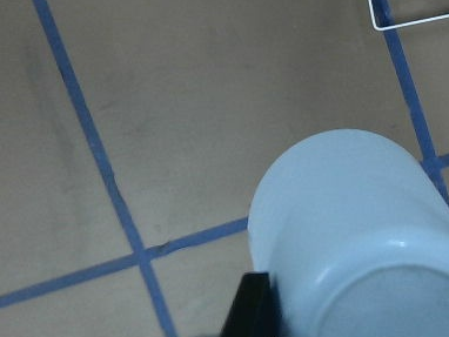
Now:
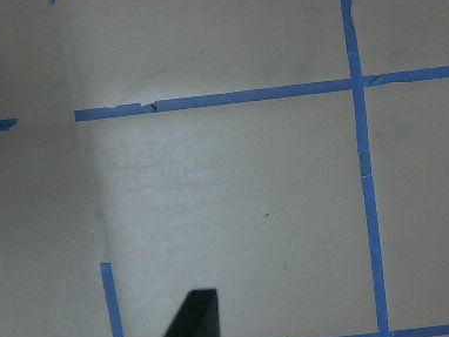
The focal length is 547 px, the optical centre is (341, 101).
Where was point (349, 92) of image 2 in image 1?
[136, 267]
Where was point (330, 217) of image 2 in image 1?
out of view
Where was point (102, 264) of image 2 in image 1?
out of view
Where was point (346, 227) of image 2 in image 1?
out of view
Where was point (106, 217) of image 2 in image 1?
out of view
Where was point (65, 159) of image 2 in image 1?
out of view
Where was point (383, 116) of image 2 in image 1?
[180, 287]
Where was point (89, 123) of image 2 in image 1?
out of view
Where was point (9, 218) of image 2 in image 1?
out of view
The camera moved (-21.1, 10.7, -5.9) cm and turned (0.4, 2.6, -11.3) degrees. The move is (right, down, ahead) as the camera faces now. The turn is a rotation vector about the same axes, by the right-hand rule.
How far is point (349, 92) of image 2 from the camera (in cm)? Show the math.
Same point in image 1: (136, 267)
Lens distortion: small
Without the rotation = (136, 267) rotated by (-0.4, -2.6, 11.3) degrees = (77, 228)
Parallax in x = 77 - 349 = -272 px
Pixels from centre = 77 - 341 = -264 px
Depth = (focal length * move right - pixels from centre * move ahead) / parallax = (547 * (-21.1) - (-264) * (-5.9)) / (-272) = (-11541.7 - 1557.6) / (-272) = -13099.3 / (-272) = 48.2 cm
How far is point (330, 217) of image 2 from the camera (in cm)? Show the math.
Same point in image 1: out of view, so can't triangulate
Depth by eye ~ 49.5 cm
